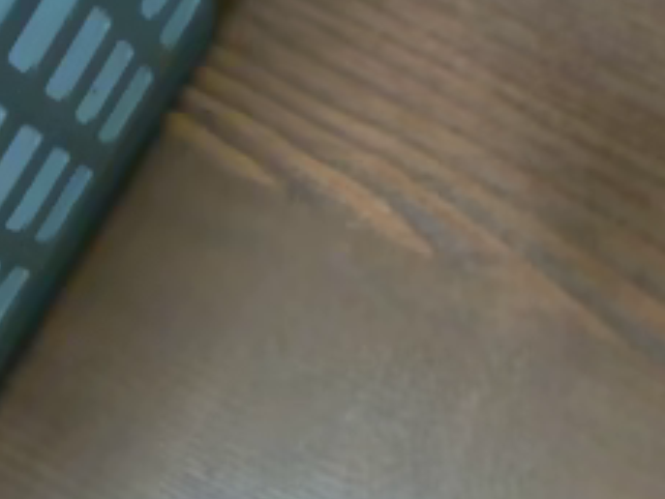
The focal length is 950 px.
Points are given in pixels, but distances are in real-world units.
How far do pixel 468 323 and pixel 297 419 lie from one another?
0.069 metres

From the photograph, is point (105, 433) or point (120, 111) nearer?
point (120, 111)

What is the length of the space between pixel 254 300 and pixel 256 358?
2.1cm

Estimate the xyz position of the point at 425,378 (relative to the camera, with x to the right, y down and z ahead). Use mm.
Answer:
(33, 46, 335)

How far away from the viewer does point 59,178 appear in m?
0.299

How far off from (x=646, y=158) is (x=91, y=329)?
20.9 cm

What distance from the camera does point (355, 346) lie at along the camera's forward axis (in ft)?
1.119

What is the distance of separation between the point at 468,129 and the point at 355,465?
0.423 ft

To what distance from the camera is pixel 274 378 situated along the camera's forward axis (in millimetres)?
344

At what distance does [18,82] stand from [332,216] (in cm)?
12.9

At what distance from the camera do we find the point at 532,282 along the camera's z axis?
1.100 feet

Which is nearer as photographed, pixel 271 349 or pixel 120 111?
pixel 120 111

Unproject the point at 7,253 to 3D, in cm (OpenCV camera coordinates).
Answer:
(-9.0, 0.2, 29.5)

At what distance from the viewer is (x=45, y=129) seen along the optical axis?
274 millimetres

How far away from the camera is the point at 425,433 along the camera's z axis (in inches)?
13.03

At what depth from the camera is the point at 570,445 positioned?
0.322m

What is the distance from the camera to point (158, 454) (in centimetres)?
34.5

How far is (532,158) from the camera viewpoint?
0.344m

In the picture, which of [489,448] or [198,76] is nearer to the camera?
[489,448]

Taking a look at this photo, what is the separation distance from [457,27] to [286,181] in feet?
0.283

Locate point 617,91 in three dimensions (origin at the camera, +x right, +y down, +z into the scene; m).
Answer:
(0.106, -0.060, 0.345)
